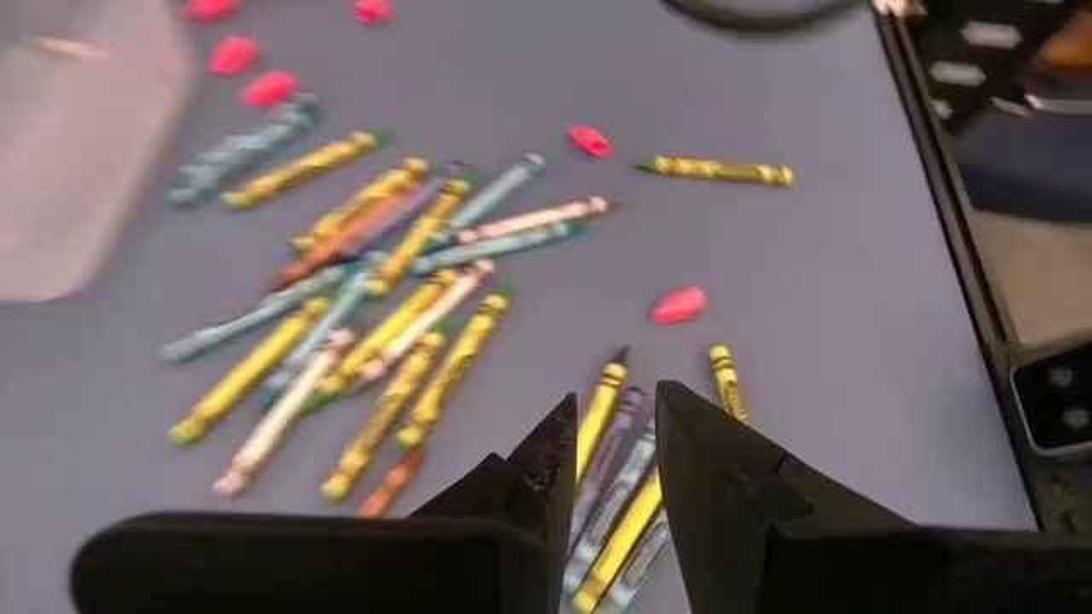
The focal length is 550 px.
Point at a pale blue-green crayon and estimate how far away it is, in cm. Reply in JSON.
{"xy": [517, 241], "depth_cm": 27.6}
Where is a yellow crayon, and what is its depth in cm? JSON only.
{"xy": [275, 347], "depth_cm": 24.1}
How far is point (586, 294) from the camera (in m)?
0.273
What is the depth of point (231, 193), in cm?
27.7
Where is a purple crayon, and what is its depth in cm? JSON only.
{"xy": [598, 478], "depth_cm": 22.6}
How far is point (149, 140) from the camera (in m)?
0.287
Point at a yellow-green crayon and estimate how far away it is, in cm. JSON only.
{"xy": [483, 323], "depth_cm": 25.3}
